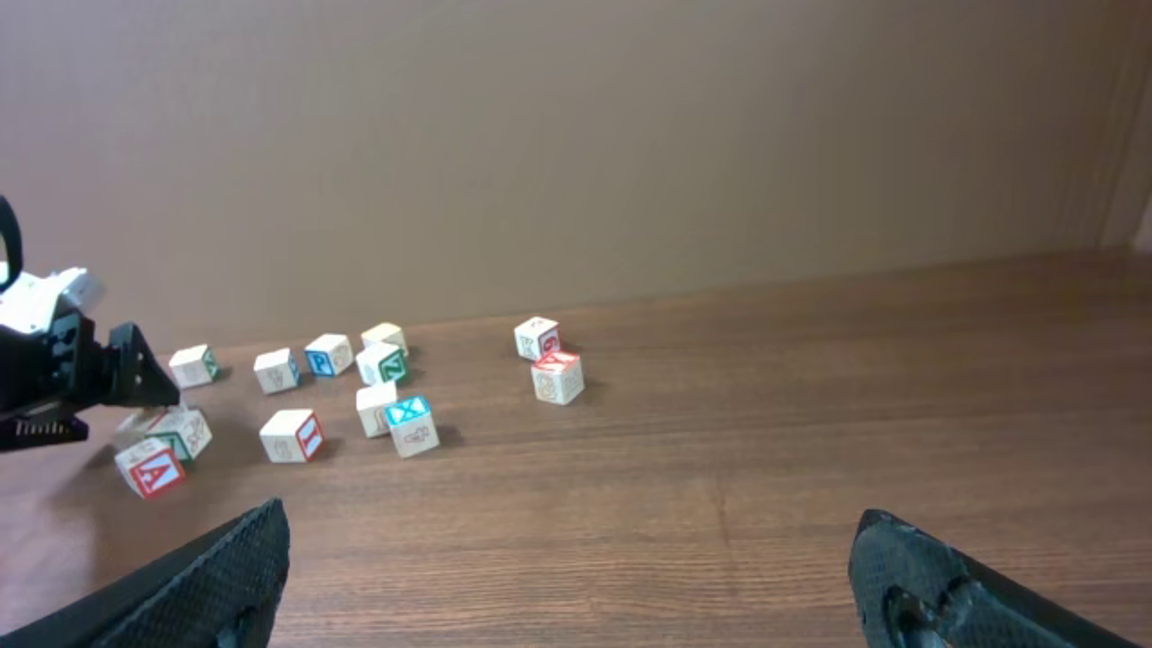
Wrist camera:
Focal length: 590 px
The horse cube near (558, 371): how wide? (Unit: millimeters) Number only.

41

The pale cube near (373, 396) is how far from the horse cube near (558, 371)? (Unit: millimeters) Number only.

148

